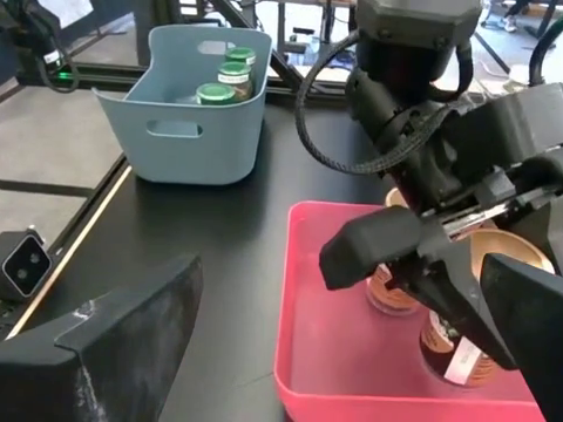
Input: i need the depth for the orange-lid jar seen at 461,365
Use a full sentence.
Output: The camera's distance to the orange-lid jar seen at 461,365 comes out to 247 mm.
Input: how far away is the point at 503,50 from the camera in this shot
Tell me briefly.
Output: The point at 503,50 is at a depth of 3276 mm.
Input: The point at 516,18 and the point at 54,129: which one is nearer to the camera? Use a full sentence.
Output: Between the point at 516,18 and the point at 54,129, the lens is nearest to the point at 54,129.
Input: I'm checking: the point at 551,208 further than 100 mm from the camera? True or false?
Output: True.
